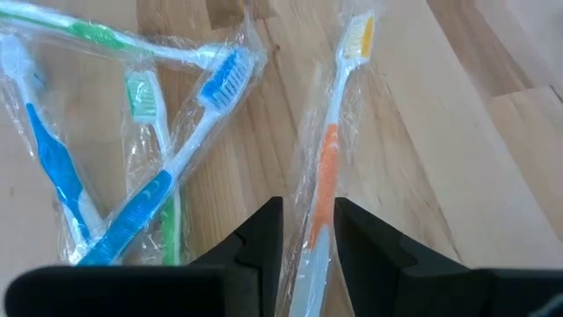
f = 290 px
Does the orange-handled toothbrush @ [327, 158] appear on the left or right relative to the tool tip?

Right.

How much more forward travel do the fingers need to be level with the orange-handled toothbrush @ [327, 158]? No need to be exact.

About 0.04 m.

